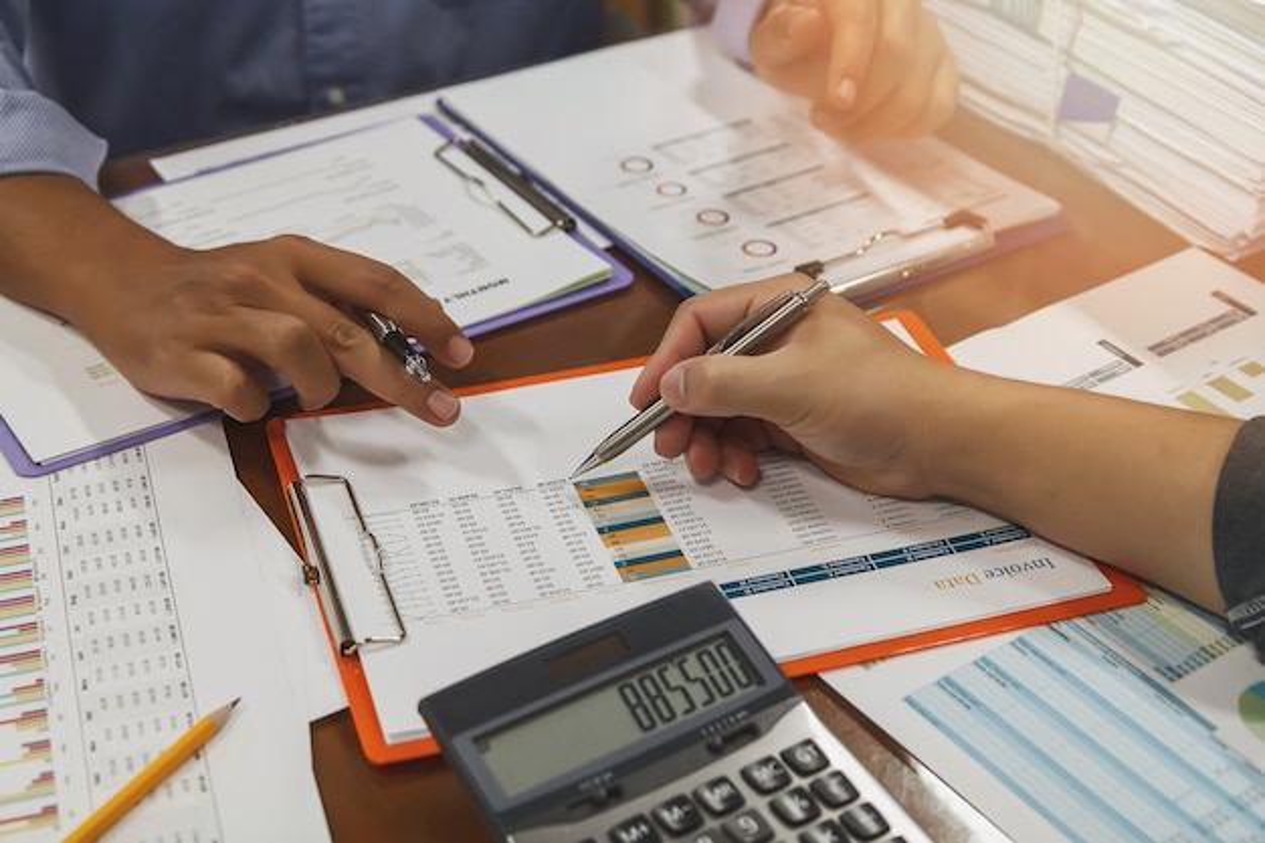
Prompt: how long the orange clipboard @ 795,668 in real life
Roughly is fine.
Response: 28cm

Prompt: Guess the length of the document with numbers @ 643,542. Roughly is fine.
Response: 30cm

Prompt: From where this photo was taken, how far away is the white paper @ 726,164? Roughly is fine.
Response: 96cm

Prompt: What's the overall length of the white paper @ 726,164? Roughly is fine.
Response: 28cm

